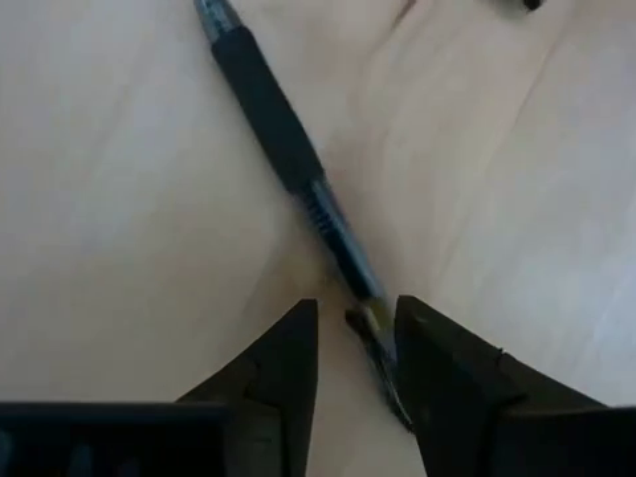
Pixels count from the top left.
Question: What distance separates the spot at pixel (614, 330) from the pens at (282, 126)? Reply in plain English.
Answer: 12.5 centimetres

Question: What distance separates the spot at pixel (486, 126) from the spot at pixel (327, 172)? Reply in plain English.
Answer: 5.0 centimetres

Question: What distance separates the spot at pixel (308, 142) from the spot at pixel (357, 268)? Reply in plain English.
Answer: 3.4 centimetres

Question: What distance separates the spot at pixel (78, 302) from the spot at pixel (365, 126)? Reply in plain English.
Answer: 8.4 centimetres

